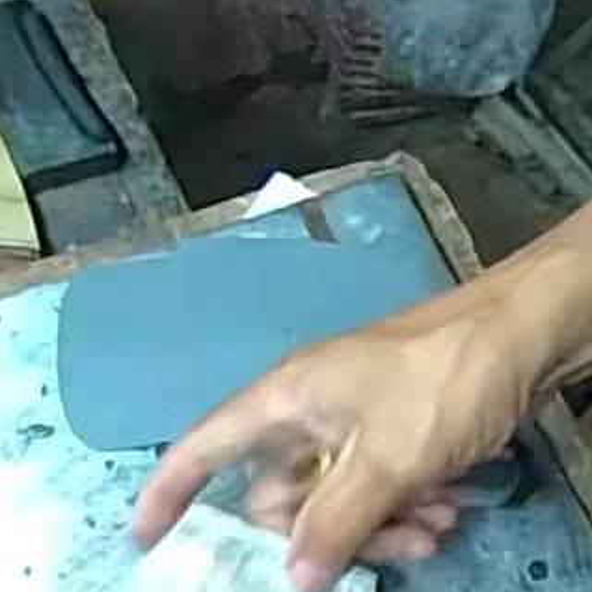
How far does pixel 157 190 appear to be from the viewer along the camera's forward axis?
0.578 metres

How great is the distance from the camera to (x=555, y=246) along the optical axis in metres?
0.350

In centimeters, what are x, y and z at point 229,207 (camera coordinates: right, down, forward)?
(-3.2, -4.2, 52.3)

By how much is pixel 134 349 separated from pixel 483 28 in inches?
51.35

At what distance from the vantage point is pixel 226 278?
498 millimetres

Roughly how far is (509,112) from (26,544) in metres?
1.493

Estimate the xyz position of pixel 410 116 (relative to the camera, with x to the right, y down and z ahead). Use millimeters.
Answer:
(190, -299, 1800)

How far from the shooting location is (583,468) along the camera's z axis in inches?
17.81

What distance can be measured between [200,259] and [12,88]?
18.6cm

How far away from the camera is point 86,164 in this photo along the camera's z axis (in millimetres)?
575

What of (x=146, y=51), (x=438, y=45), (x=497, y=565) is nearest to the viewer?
(x=497, y=565)

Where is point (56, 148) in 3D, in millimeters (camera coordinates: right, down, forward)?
(-126, -78, 578)

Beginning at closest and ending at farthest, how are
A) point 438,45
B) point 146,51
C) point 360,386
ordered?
point 360,386 < point 438,45 < point 146,51

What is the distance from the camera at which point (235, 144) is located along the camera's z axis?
1.907 meters

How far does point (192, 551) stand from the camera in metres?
0.374

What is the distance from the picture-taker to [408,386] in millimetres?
342

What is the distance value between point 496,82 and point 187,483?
4.632 feet

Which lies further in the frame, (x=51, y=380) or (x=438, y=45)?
(x=438, y=45)

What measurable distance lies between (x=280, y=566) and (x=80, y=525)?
0.101m

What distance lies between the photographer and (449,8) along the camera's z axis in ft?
5.418

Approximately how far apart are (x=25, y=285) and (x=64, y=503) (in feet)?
0.370

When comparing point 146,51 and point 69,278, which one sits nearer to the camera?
point 69,278

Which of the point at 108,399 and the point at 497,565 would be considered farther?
the point at 108,399
